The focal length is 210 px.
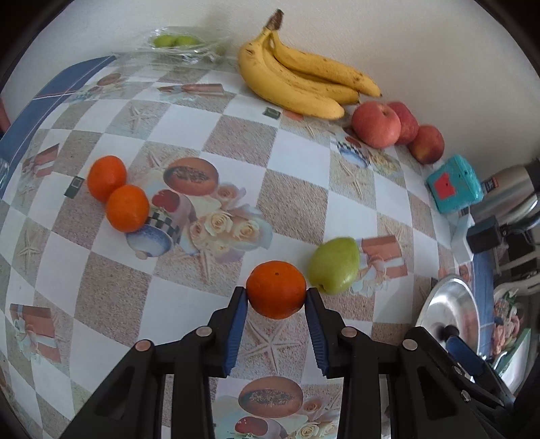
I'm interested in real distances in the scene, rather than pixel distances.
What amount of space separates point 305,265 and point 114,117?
0.272m

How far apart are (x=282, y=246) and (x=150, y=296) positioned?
11.2 cm

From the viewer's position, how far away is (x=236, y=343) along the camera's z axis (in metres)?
0.080

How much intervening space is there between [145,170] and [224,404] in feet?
0.683

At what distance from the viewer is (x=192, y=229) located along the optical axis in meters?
0.154

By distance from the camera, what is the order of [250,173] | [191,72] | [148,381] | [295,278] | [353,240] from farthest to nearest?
1. [191,72]
2. [250,173]
3. [353,240]
4. [295,278]
5. [148,381]

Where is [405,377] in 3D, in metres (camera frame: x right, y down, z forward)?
(0.045, 0.048, 0.048)

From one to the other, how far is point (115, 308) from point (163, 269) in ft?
0.173

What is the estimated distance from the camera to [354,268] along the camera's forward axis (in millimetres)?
145

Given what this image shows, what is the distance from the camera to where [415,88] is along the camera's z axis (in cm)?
24.2

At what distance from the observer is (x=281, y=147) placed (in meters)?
0.202

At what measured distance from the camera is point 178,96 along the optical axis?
0.635ft

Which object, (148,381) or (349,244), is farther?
(349,244)

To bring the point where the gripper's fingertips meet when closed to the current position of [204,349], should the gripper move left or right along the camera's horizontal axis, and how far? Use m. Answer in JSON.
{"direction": "left", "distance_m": 0.026}

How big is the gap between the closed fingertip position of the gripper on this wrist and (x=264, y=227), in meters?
0.060

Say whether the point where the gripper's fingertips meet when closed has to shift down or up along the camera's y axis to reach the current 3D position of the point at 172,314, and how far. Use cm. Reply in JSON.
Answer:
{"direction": "down", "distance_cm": 2.1}

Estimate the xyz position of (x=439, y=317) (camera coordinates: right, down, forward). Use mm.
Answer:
(223, 107, 197)

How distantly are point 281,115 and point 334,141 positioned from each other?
7.2 cm

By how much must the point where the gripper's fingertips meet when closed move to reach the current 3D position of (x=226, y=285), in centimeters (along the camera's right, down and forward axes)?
(-3.4, 0.1, 1.8)

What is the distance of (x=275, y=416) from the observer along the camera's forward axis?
120 millimetres

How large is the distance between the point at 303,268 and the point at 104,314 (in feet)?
0.555

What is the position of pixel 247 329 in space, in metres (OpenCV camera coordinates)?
(-0.019, 0.067, 0.142)

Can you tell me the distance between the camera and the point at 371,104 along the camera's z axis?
21.6 centimetres

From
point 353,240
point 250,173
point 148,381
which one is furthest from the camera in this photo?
point 250,173

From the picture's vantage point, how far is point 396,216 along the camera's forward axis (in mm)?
221

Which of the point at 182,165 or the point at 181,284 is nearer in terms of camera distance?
the point at 181,284

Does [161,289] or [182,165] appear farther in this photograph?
[182,165]
